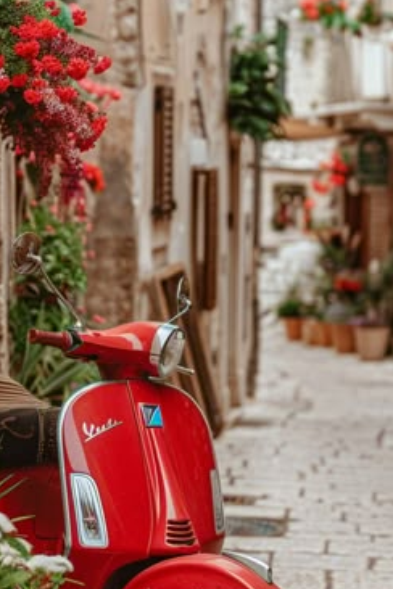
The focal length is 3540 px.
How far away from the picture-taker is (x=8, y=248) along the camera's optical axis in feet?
51.4

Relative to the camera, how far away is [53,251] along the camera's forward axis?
695 inches

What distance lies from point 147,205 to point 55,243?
6.48 metres

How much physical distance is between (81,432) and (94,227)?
12.4 m

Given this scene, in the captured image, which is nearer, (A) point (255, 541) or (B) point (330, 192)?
(A) point (255, 541)

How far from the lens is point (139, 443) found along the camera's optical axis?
34.5ft

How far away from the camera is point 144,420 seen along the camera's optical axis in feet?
34.8

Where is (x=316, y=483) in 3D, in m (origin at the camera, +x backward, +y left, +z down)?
(-23.83, -0.81, 1.28)

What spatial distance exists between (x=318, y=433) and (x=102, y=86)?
10.6 m

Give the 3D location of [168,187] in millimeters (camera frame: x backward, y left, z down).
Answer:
(-25432, 202, -770)

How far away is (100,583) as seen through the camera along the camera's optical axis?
10.4 meters

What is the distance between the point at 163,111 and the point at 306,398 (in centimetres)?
1419

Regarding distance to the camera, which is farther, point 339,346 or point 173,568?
point 339,346

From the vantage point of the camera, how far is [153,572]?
397 inches

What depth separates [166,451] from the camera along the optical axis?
10.6m

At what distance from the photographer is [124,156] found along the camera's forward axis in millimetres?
22812

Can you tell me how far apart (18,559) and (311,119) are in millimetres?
51527

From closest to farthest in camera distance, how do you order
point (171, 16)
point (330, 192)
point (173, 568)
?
1. point (173, 568)
2. point (171, 16)
3. point (330, 192)

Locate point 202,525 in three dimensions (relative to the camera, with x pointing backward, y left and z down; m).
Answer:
(-10.72, -0.02, 0.70)

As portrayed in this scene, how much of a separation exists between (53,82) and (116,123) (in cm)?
1201

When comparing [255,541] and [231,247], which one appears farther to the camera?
[231,247]

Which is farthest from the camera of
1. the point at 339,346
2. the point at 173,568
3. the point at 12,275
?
the point at 339,346

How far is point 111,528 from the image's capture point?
10.4 m
